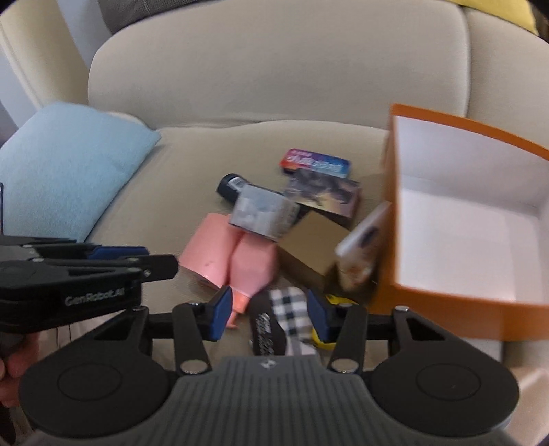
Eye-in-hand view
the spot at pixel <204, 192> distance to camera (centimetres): 40.6
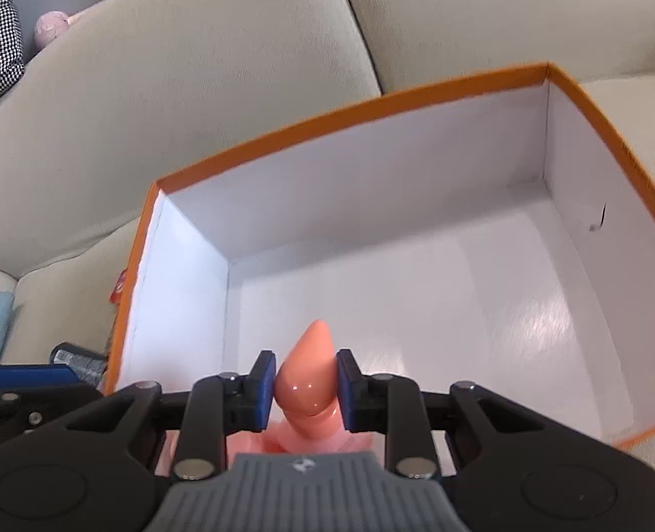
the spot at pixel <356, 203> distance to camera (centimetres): 31.1
